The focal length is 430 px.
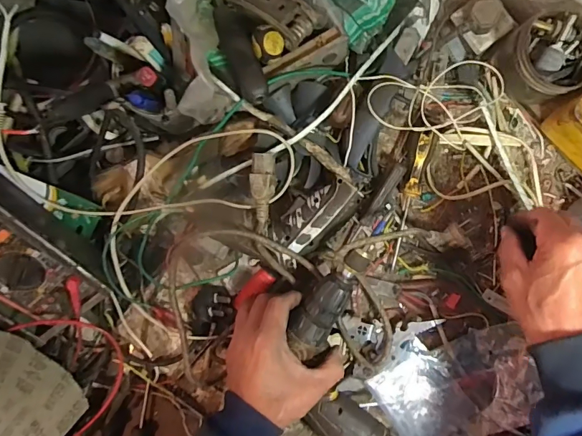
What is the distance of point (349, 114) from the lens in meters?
0.452

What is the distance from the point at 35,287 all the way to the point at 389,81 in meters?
0.425

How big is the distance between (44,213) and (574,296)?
486 millimetres

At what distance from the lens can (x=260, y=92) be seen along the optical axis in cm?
39.9

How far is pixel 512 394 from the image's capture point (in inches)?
17.15

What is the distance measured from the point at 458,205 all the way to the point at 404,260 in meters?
0.089

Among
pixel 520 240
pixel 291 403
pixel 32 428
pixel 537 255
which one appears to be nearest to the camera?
pixel 537 255

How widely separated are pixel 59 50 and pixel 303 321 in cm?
38.2

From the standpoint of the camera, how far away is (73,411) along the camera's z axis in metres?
0.497

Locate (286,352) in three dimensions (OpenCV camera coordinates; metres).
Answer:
(-0.002, 0.129, 0.406)

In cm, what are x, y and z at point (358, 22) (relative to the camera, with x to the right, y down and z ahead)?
(7.3, -20.4, 45.3)

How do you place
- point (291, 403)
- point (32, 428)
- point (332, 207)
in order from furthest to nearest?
point (32, 428) → point (332, 207) → point (291, 403)

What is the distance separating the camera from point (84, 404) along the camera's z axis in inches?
19.84

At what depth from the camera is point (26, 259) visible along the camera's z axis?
449 mm

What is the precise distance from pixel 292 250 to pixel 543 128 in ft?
1.025

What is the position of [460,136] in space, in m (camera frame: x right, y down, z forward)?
(0.192, -0.091, 0.469)

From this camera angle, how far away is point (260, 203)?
443mm

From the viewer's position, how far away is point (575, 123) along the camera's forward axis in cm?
39.4

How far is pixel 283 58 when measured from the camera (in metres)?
0.426

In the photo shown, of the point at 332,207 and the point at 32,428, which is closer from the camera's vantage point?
the point at 332,207

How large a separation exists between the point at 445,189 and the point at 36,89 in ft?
1.487

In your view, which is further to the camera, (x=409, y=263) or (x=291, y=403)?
(x=409, y=263)

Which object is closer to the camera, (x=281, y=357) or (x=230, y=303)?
(x=281, y=357)
